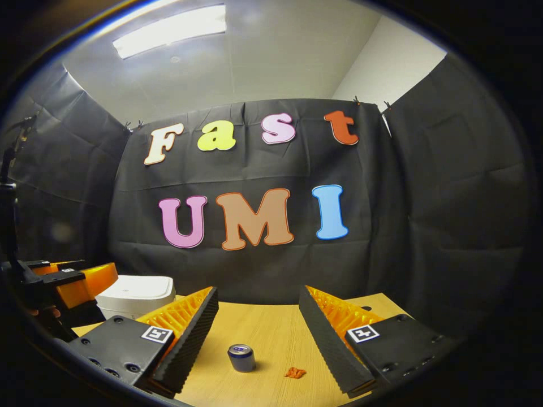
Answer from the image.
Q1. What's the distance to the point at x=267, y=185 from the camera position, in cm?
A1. It's roughly 95.6 centimeters from the lens.

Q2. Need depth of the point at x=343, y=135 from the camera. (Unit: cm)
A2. Close to 104.6 centimeters.

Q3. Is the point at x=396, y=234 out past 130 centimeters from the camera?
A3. No.

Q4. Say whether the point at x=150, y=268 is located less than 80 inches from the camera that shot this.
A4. Yes.

